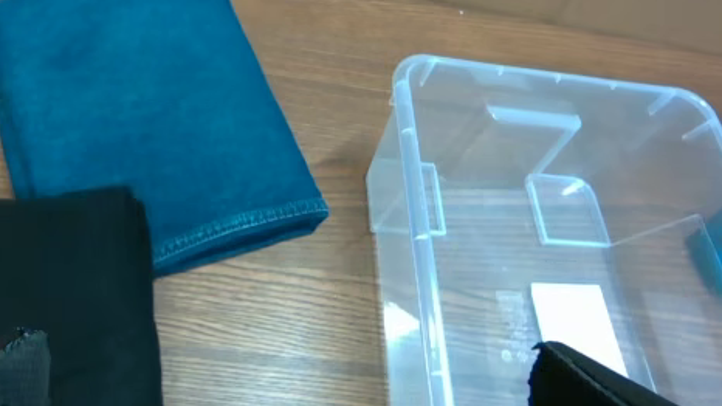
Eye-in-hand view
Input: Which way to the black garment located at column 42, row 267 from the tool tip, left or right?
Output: left
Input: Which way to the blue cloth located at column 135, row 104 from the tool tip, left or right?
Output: left
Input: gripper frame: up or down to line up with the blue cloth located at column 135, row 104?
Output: down
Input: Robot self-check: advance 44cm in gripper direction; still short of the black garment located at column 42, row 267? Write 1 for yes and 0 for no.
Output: 0
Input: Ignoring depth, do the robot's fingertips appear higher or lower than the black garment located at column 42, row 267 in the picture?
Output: lower
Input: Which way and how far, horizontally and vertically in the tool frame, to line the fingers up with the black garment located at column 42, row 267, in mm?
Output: left: 158 and down: 120
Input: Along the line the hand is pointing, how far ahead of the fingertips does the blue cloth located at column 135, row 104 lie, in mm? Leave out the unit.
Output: 333
